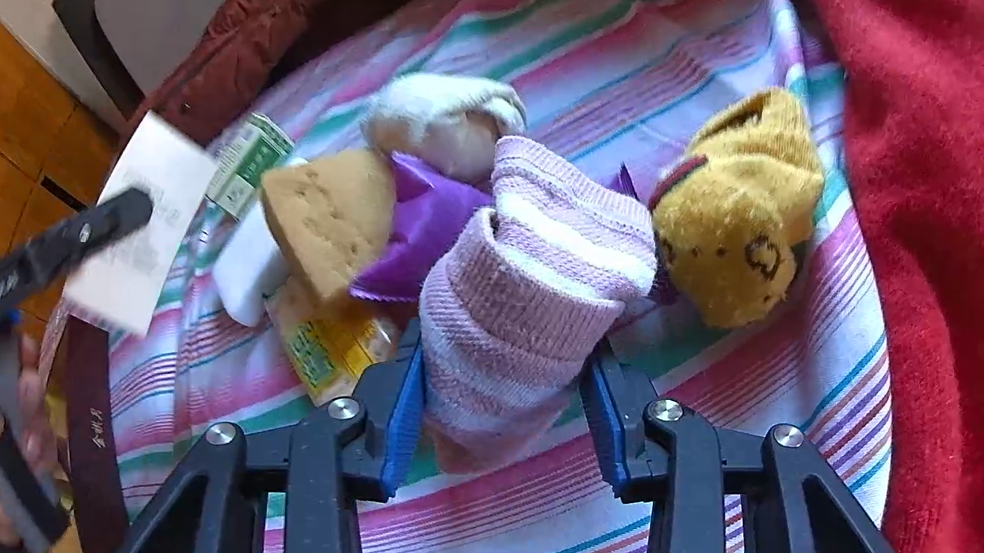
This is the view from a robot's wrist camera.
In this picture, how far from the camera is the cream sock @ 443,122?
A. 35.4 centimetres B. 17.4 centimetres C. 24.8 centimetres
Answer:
B. 17.4 centimetres
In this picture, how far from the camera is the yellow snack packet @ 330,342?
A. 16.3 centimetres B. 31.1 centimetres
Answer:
A. 16.3 centimetres
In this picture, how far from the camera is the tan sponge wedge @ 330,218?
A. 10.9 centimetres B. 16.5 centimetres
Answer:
B. 16.5 centimetres
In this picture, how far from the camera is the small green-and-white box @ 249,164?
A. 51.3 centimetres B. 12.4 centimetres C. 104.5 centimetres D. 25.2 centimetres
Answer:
D. 25.2 centimetres
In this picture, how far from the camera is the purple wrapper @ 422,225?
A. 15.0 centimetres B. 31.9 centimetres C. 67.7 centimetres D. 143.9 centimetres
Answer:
A. 15.0 centimetres
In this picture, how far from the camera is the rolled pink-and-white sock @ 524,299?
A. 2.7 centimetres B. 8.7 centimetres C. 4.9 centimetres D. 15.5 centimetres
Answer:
B. 8.7 centimetres
